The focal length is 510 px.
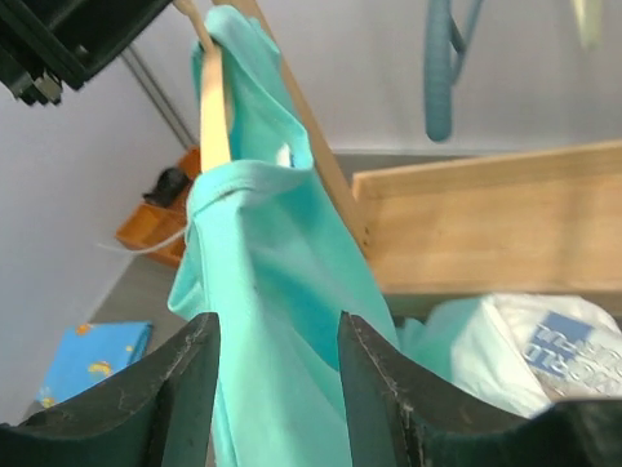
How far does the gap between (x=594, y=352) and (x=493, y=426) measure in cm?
33.0

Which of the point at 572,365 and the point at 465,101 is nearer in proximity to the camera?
the point at 572,365

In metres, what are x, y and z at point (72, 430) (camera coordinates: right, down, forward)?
(-0.031, 0.026, 0.063)

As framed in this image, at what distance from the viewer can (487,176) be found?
29.85 inches

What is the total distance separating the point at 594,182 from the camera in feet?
2.324

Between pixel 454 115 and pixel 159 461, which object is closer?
pixel 159 461

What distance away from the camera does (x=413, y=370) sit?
9.7cm

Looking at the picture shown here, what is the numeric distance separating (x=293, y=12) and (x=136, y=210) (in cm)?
48.4

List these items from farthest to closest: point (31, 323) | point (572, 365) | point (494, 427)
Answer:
point (31, 323) → point (572, 365) → point (494, 427)

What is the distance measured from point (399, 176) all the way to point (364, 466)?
72.3 centimetres

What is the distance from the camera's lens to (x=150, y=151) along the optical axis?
3.543 feet

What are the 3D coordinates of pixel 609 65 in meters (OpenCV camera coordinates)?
(0.377, -0.212, 0.670)

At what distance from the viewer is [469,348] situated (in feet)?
1.302

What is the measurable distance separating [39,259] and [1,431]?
0.966 metres

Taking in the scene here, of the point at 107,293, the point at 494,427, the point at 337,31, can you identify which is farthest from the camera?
the point at 107,293

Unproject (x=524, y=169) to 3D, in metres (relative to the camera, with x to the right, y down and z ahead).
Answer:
(0.301, -0.089, 0.736)

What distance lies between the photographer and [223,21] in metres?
0.269

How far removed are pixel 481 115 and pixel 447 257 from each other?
245mm

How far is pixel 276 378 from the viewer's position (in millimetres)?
193

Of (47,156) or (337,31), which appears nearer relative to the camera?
(337,31)

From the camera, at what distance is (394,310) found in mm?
687

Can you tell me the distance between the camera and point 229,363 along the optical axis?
192mm

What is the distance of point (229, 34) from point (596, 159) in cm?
60.4
